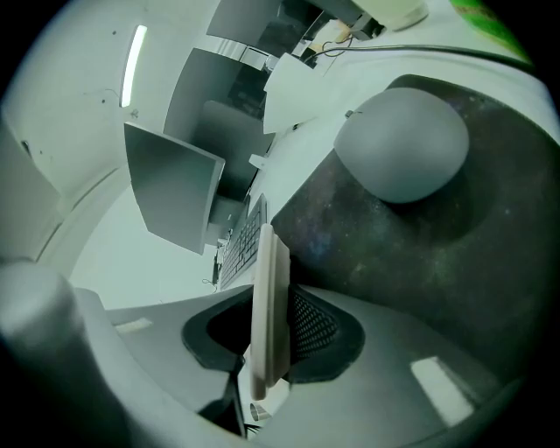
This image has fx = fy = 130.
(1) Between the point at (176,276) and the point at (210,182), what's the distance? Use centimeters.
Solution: About 153.5cm.
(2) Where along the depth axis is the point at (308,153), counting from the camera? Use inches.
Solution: About 6.8in.
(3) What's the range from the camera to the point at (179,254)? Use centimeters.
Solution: About 130.9cm.
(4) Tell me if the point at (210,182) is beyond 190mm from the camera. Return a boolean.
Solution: True
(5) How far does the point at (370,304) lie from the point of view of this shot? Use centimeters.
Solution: About 6.2cm.
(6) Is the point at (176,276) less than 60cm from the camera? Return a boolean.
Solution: False
